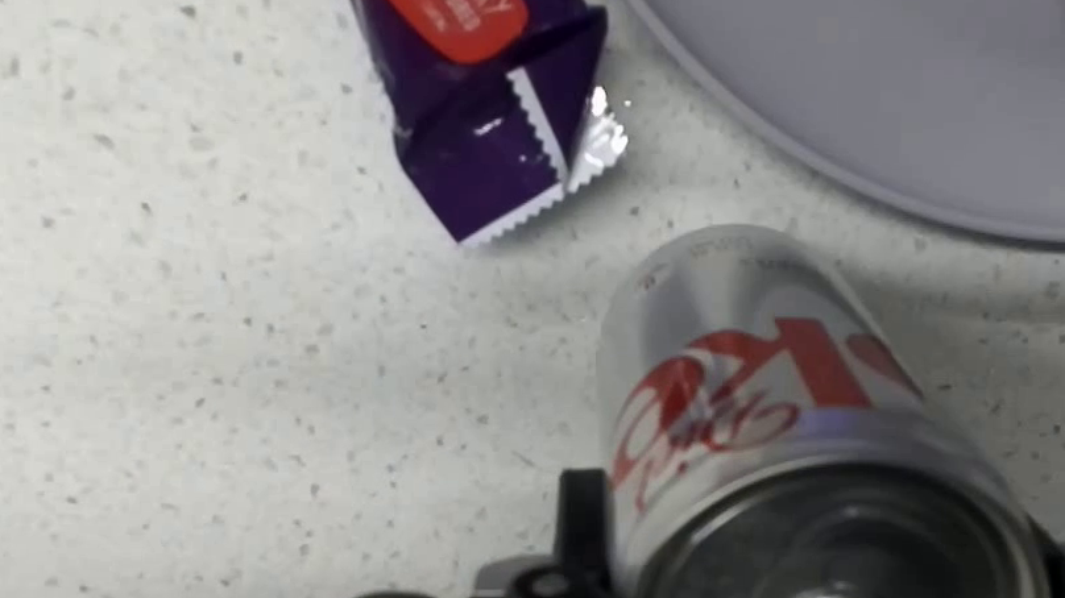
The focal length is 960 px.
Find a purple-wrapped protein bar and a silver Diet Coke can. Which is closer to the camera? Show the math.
Purple-wrapped protein bar: pixel (479, 124), depth ≈ 17.7 cm
Silver Diet Coke can: pixel (745, 377), depth ≈ 14.4 cm
Depths: 14.4 < 17.7
Closer to the camera: silver Diet Coke can
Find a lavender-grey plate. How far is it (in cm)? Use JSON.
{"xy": [927, 113], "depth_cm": 19.7}
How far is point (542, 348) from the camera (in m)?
0.23
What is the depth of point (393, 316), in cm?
21.9
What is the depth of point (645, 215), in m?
0.21
